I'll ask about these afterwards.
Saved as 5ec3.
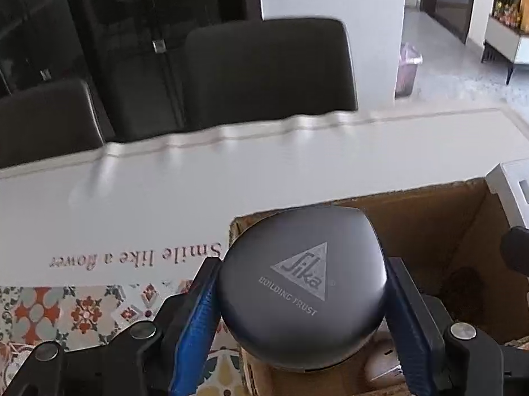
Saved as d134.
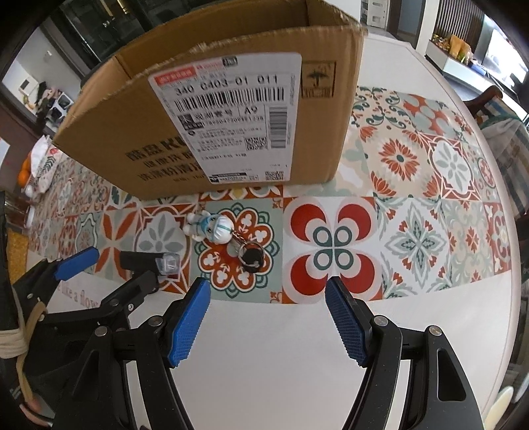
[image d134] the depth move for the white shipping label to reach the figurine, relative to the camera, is farther
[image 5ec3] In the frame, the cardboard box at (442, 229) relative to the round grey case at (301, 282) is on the right.
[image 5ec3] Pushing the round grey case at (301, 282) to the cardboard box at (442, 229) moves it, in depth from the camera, farther
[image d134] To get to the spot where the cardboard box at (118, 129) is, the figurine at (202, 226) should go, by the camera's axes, 4.4 centimeters left, 6.6 centimeters up and 7.7 centimeters back.
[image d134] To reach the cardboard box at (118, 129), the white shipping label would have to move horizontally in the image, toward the left.
